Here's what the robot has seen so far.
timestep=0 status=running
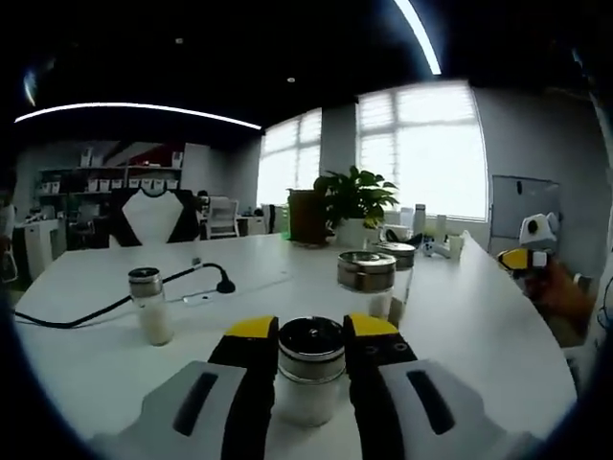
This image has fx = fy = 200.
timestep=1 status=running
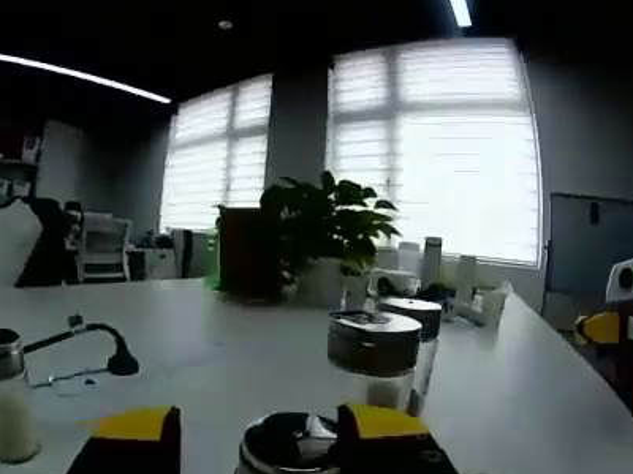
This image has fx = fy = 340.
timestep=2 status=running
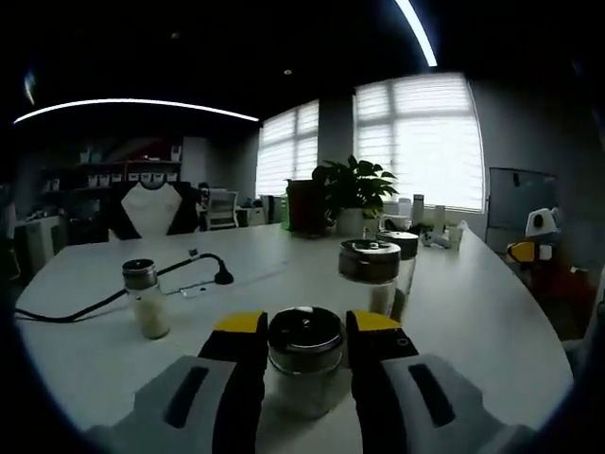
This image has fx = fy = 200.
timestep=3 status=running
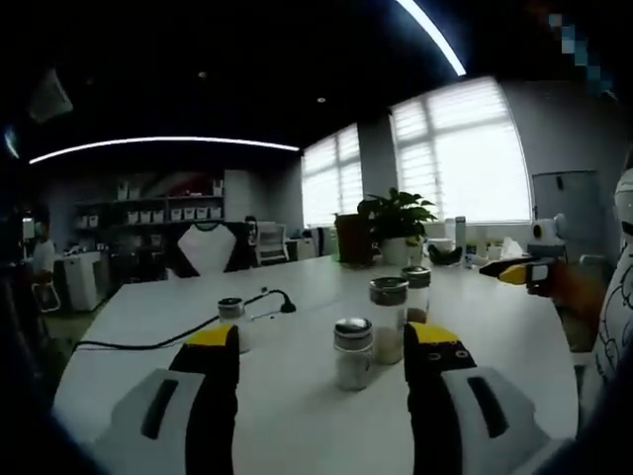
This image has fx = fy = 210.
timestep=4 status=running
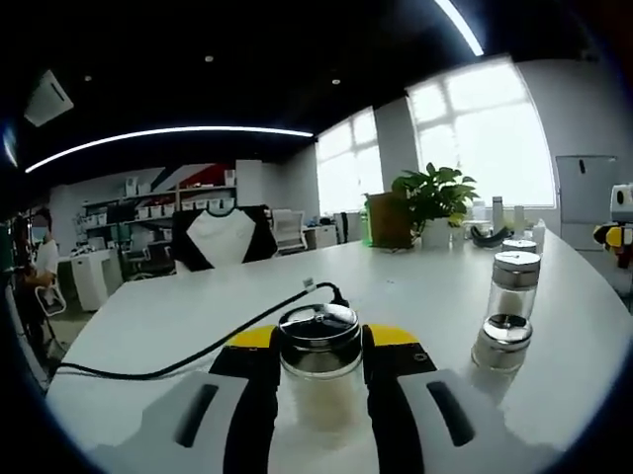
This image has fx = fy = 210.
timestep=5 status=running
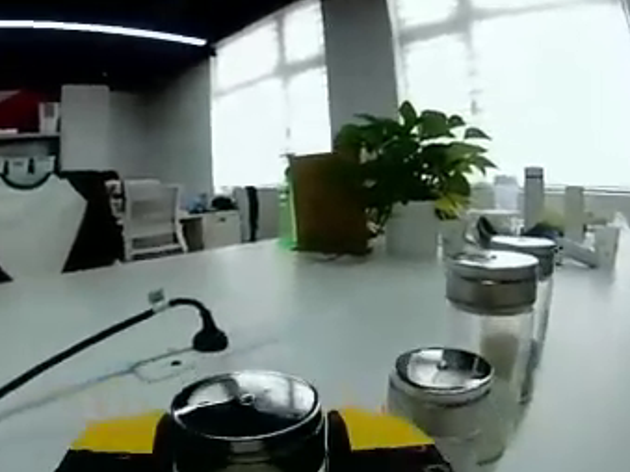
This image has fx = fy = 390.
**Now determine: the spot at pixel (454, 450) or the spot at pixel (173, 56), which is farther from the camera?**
spot at pixel (173, 56)

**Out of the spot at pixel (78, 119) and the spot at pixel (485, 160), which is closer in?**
spot at pixel (485, 160)

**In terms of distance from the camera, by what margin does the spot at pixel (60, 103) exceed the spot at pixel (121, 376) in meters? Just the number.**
3.69

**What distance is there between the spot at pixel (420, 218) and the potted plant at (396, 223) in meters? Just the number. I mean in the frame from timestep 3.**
0.12

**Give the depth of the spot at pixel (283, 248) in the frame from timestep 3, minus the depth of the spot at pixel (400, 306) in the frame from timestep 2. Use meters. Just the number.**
2.84

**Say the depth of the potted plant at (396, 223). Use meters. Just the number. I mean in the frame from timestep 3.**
0.93

